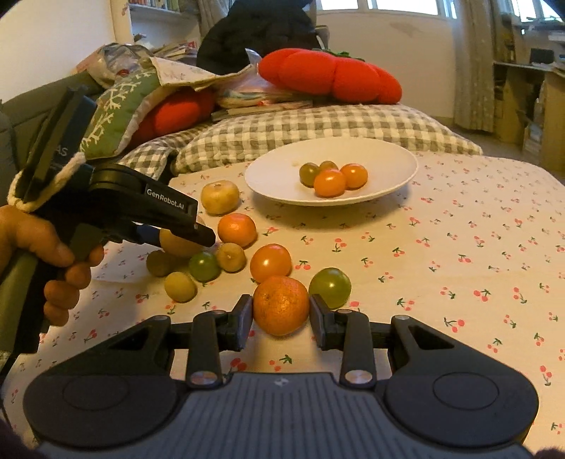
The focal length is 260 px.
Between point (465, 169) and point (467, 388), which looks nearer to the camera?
point (467, 388)

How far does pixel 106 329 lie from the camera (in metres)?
0.195

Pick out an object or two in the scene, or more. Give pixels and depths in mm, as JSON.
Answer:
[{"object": "yellow fruit", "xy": [176, 245], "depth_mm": 243}]

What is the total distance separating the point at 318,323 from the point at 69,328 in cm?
26.2

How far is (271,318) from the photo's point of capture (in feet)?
0.437

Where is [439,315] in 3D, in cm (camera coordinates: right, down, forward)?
(11.4, 5.5, 15.8)

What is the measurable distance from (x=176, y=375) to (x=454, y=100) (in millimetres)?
2694

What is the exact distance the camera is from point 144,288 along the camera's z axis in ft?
0.778

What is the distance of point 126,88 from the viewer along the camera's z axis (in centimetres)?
47.9

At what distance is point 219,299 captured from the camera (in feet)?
0.697

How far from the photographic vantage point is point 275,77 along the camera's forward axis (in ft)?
1.778

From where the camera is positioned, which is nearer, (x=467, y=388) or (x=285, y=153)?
(x=467, y=388)

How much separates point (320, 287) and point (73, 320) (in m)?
0.258

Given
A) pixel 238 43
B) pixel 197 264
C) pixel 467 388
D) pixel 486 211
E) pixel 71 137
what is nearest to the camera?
pixel 467 388

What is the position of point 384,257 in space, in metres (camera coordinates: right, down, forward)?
(0.090, 0.016, 0.217)

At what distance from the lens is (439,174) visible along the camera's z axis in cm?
34.6

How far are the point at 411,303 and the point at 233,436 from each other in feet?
0.560

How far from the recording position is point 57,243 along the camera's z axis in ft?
0.393
